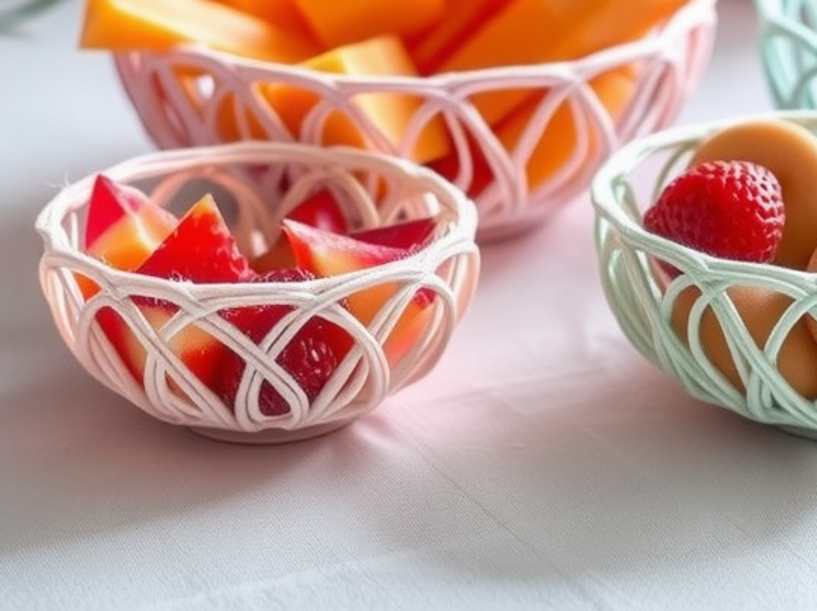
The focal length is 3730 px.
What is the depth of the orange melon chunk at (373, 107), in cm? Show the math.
Opposite edges: (279, 116), (440, 117)
Physical size ≈ 3.4 cm
Apparent size = √((440 − 279)² + (117 − 116)²) = 161 px
Distance from the camera = focal length × physical size ÷ apparent size = 3730 × 3.4 ÷ 161 = 78.8 cm
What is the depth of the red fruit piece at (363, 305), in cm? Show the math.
Opposite edges: (284, 221), (409, 350)
Physical size ≈ 3.5 cm
Apparent size = √((409 − 284)² + (350 − 221)²) = 180 px
Distance from the camera = focal length × physical size ÷ apparent size = 3730 × 3.5 ÷ 180 = 72.5 cm
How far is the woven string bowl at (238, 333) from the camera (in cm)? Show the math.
Opposite edges: (38, 280), (478, 280)
Physical size ≈ 8.5 cm
Apparent size = 478 − 38 = 440 px
Distance from the camera = focal length × physical size ÷ apparent size = 3730 × 8.5 ÷ 440 = 72.1 cm
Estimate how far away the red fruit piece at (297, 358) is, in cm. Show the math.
Opposite edges: (280, 272), (280, 415)
Physical size ≈ 2.8 cm
Apparent size = 415 − 272 = 143 px
Distance from the camera = focal length × physical size ÷ apparent size = 3730 × 2.8 ÷ 143 = 73.0 cm
